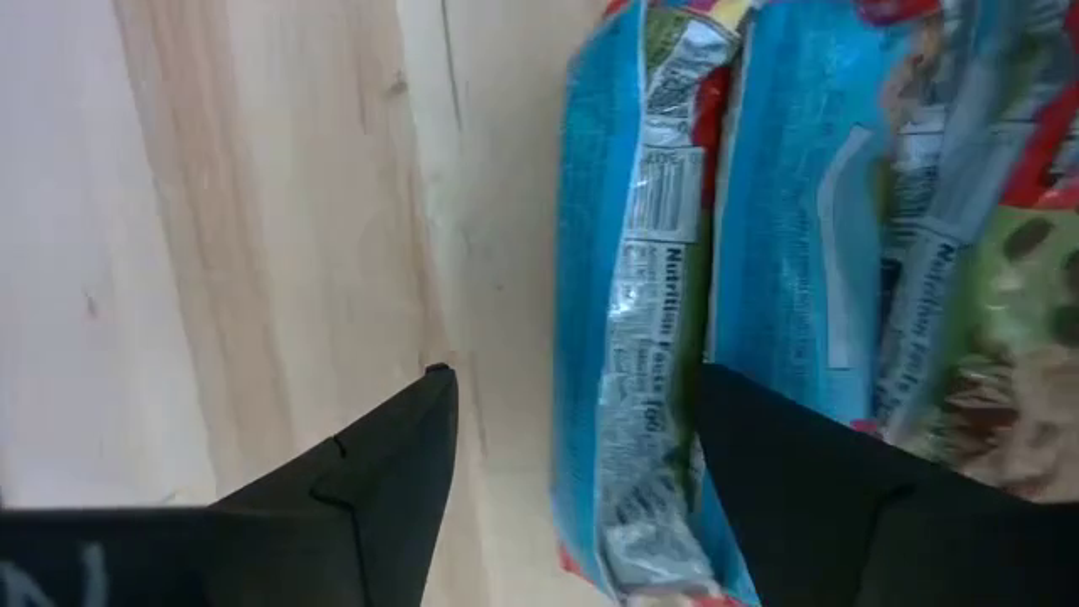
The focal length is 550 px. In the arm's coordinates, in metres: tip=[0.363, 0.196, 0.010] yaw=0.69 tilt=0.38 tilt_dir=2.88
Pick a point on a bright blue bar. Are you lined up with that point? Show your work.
Bright blue bar: pixel (633, 321)
Going straight down, the gripper lands at: (590, 392)
Error right in the picture ~ 0.009 m
Error up in the picture ~ 0.015 m
Picture right, in the arm's axes = (cos(yaw), sin(yaw)) = (cos(0.69), sin(0.69)) = (0.771, 0.637)
Picture up, in the arm's axes = (-sin(yaw), cos(yaw)) = (-0.637, 0.771)
Move = error right * picture right + error up * picture up = 0.009 * (0.771, 0.637) + 0.015 * (-0.637, 0.771) = (-0.003, 0.017) m
Goal = tip + move = (0.363, 0.196) + (-0.003, 0.017) = (0.360, 0.213) m
Distance to move = sqrt((-0.003)**2 + 0.017**2) = 0.017 m
Lined up (within 0.02 m)? 0.017 < 0.02, so yes
